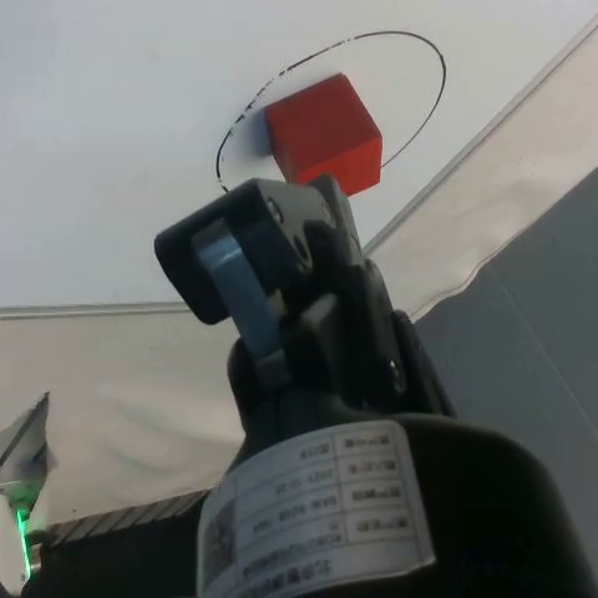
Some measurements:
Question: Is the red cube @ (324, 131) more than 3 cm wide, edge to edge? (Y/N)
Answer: Y

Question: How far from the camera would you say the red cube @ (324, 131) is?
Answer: around 0.419 m

